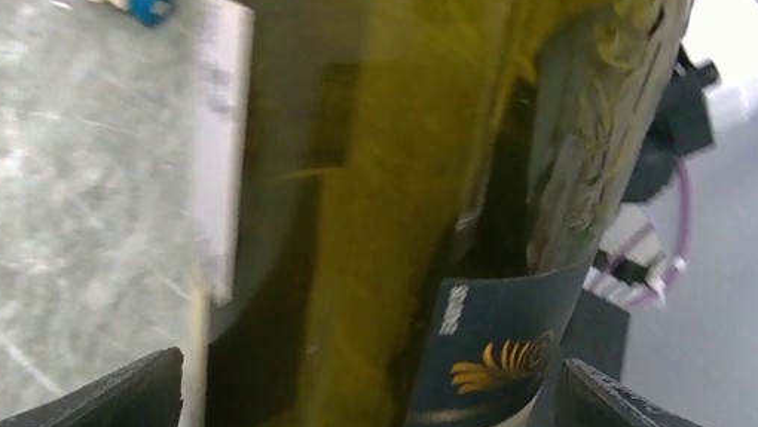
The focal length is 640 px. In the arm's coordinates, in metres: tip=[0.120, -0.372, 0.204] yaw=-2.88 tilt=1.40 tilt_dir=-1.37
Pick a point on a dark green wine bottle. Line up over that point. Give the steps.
Dark green wine bottle: at (461, 51)
Going straight down, the gripper lands at: (365, 368)
Gap right in the image ≈ -0.015 m, ignoring height (the point only appears right of the landing spot because of the viewpoint)
Gap up in the image ≈ 0.005 m
Image right, in the arm's axes = (cos(yaw), sin(yaw)) = (cos(-2.88), sin(-2.88)) = (-0.966, -0.259)
Image up, in the arm's axes = (-sin(yaw), cos(yaw)) = (0.259, -0.966)
Move = gap right × image right + gap up × image up = -0.015 × (-0.966, -0.259) + 0.005 × (0.259, -0.966) = (0.016, -0.001) m
New position = tip + move = (0.120, -0.372) + (0.016, -0.001) = (0.136, -0.373) m
Length of the move = √(0.016² + (-0.001)²) = 0.016 m
Lined up before moving (within 0.02 m)? 0.016 < 0.02, so yes
